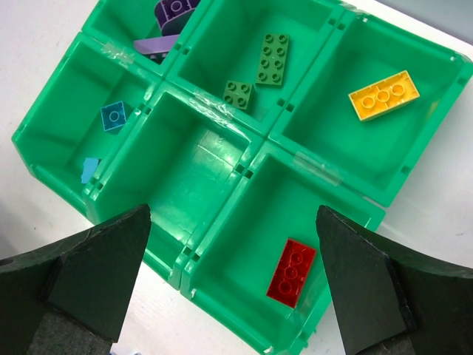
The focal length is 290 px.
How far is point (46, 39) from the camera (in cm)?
42.1
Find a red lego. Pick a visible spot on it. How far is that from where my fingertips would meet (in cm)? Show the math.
Where the fingertips would meet: pixel (231, 212), depth ≈ 14.9 cm
Red lego: pixel (291, 271), depth ≈ 30.0 cm
Forward = object depth - fingertip depth = 30.0 - 14.9 = 15.1 cm
Right of the fingertips ≈ 5.6 cm
Down from the fingertips ≈ 8.0 cm
Total distance = √(forward² + right² + down²) = √(15.1² + 5.6² + 8.0²) = 18.0 cm
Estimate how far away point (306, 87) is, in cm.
26.4
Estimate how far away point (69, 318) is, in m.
0.082
